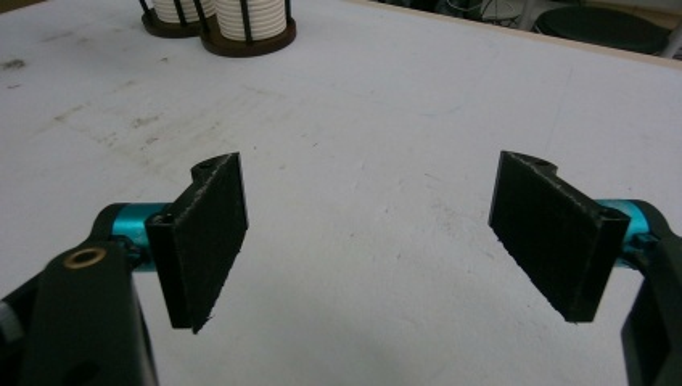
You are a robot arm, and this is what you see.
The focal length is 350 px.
Say which is more distant from the camera: pixel column 238, row 354 or pixel column 406, row 34.
Pixel column 406, row 34

Which of pixel column 584, row 225 and pixel column 180, row 32 is at the greater distance from the camera?
Pixel column 180, row 32

what's the real distance pixel column 386, row 131 to pixel column 290, row 163
Report lengths in cm. No need to be exact.
8 centimeters

I'd like the distance from the camera to pixel column 386, row 131. Report lengths in cm. No need to be exact.
27 centimeters

